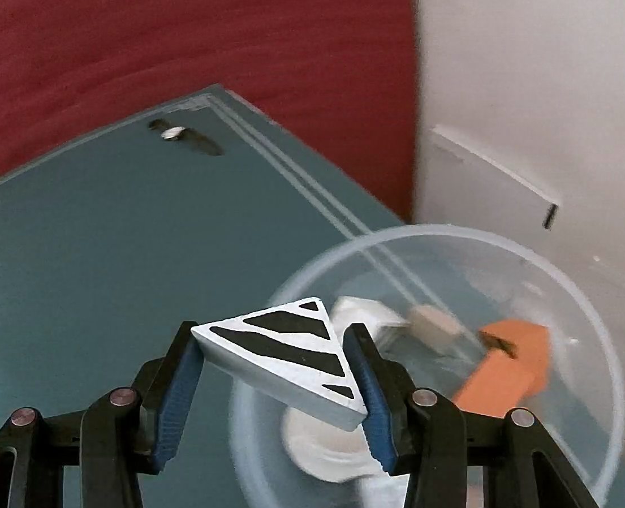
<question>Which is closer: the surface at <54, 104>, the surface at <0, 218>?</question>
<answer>The nearer one is the surface at <0, 218>.</answer>
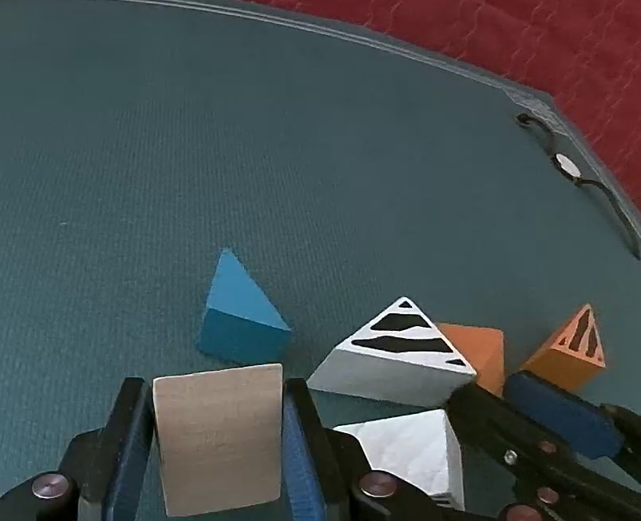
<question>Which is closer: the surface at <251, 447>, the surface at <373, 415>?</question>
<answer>The nearer one is the surface at <251, 447>.</answer>
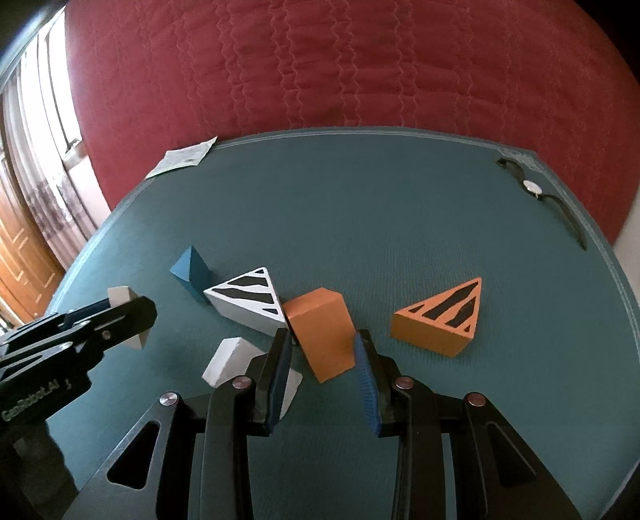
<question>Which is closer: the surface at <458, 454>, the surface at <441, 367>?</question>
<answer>The nearer one is the surface at <458, 454>.</answer>
